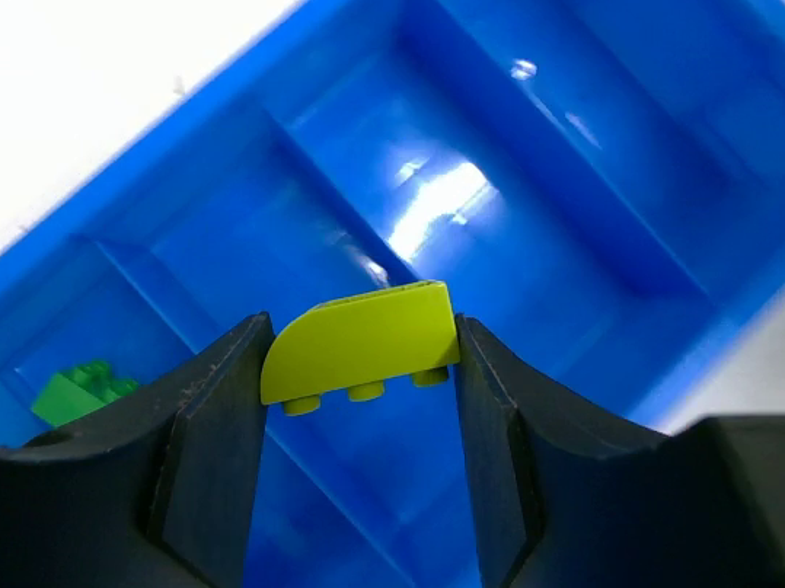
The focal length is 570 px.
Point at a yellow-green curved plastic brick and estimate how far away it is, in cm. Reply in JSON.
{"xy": [356, 342], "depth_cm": 12.9}
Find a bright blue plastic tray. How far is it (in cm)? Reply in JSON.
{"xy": [497, 157], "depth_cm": 28.5}
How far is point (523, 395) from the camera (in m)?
0.09
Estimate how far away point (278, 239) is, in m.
0.27
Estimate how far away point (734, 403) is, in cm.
29.3
